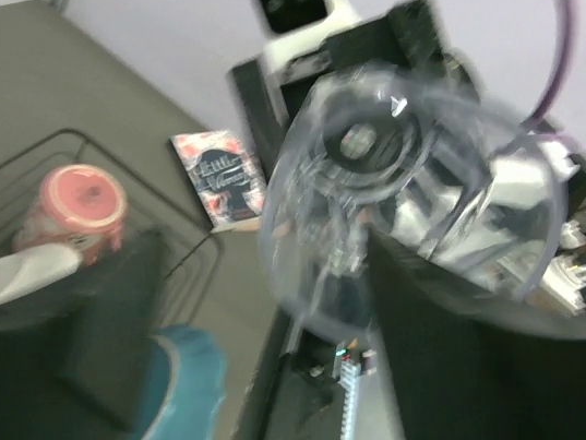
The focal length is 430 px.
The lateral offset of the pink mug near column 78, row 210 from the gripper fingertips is 18.4 centimeters left.
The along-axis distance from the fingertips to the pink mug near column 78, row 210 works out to 16.6 centimeters.
